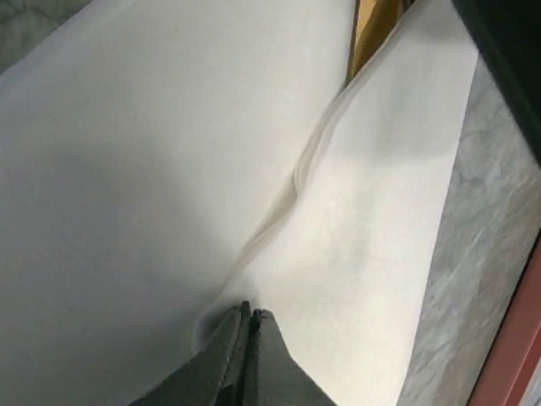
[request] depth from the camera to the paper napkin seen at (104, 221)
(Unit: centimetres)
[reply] 11.1 centimetres
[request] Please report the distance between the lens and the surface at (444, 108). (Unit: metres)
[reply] 0.187 metres
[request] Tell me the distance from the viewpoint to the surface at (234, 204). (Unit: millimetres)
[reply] 135 millimetres
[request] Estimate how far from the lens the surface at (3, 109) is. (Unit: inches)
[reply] 3.6 inches
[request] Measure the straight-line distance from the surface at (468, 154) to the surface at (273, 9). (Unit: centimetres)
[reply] 13.0 centimetres
